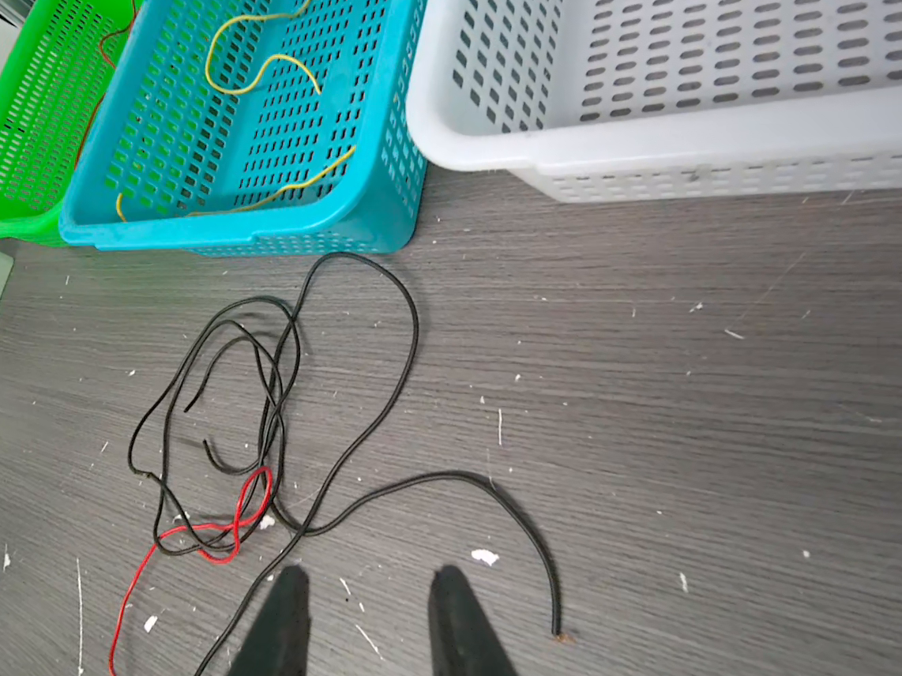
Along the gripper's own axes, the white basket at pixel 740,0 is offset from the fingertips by 7in to the right, 3in up and 10in forward.
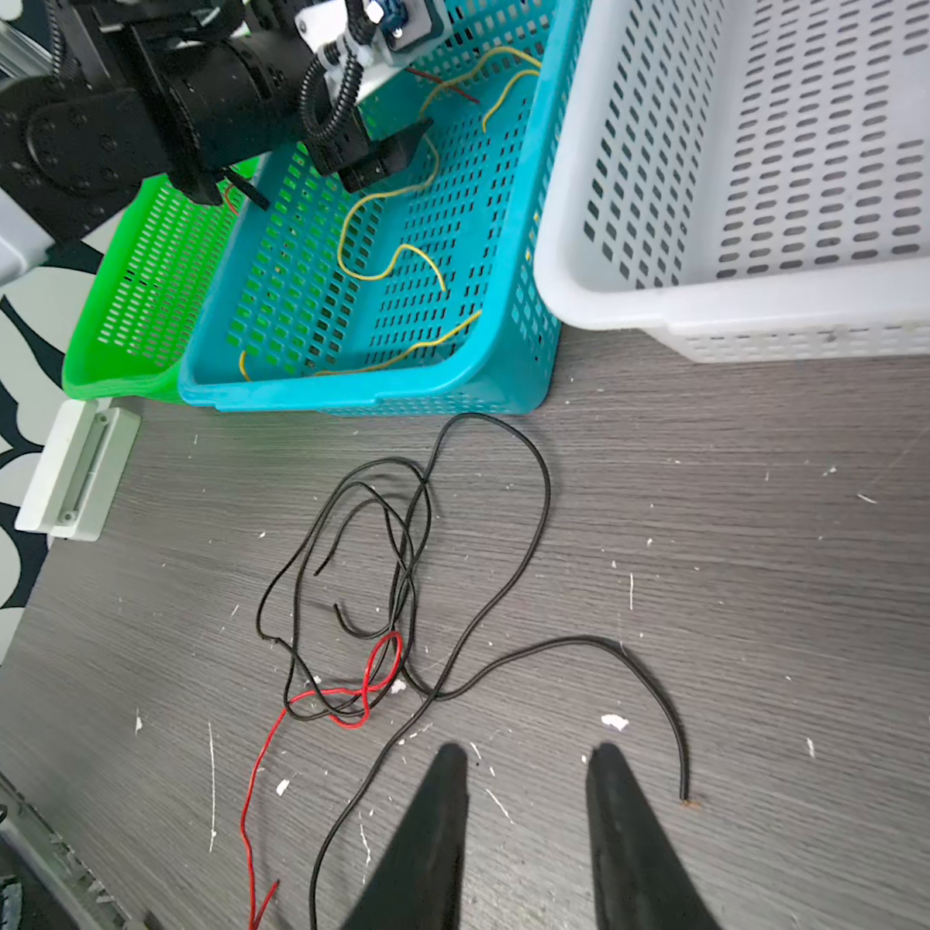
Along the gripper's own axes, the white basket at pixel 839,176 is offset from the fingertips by 6in to the right, 4in up and 9in forward.
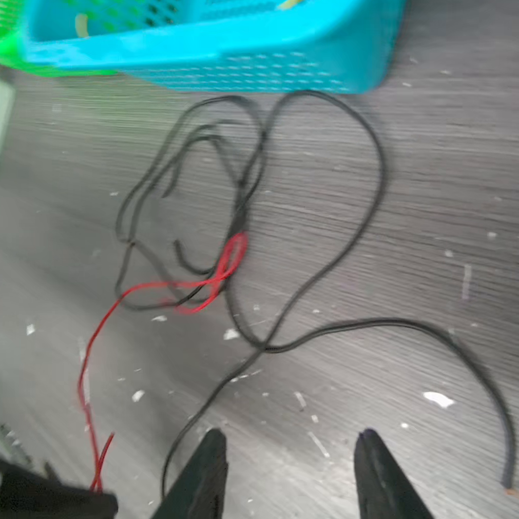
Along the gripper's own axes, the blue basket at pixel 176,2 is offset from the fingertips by 4in to the left, 5in up and 11in forward.
